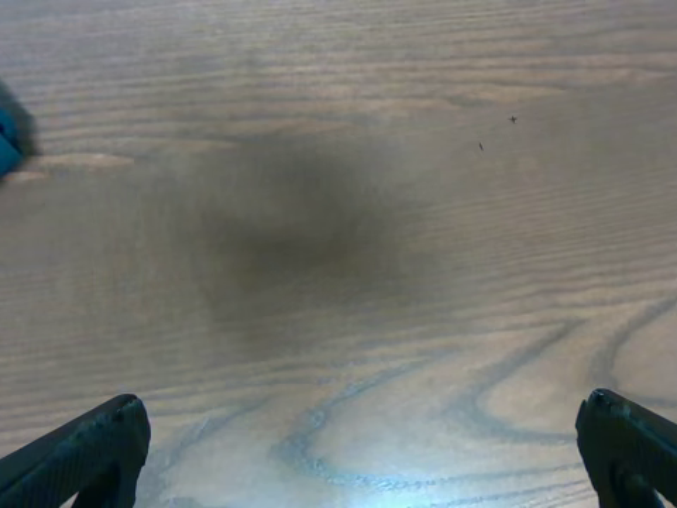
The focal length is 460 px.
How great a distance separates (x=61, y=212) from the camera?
0.327 m

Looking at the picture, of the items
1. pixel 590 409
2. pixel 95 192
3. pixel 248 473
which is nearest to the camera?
pixel 590 409

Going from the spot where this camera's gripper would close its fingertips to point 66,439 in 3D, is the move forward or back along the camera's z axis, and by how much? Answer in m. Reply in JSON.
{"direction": "back", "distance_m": 0.021}

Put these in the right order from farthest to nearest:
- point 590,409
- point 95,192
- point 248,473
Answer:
point 95,192 > point 248,473 > point 590,409

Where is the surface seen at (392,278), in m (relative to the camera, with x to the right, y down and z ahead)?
(0.038, 0.017, 0.317)

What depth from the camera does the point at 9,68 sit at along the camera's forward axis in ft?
1.184

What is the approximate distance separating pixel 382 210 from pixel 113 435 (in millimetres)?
265

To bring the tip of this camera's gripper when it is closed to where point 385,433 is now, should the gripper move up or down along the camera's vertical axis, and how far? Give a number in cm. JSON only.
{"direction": "down", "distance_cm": 7.9}

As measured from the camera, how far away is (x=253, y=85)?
36.2 cm

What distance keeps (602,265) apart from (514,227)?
2.76 inches

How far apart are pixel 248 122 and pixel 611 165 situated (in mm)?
284

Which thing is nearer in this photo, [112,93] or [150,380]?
[150,380]

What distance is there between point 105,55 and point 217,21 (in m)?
0.092

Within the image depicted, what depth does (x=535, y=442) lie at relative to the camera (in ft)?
0.936

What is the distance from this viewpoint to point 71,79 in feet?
1.179

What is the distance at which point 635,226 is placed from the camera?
332 millimetres

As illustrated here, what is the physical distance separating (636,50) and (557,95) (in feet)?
0.310

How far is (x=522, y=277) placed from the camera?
1.045 feet

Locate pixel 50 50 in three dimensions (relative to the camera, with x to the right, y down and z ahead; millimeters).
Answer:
(-224, -159, 367)

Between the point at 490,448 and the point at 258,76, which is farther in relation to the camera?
the point at 258,76

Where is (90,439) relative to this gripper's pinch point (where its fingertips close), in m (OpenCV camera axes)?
(-0.046, -0.003, -0.017)

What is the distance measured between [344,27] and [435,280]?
22.5cm

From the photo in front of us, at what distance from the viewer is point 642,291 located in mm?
317

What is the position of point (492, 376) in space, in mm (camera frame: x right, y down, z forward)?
(103, 81, 298)

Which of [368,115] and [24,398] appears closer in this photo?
[24,398]

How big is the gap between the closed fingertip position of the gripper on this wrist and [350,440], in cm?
20.7

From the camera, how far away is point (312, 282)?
31.5 centimetres
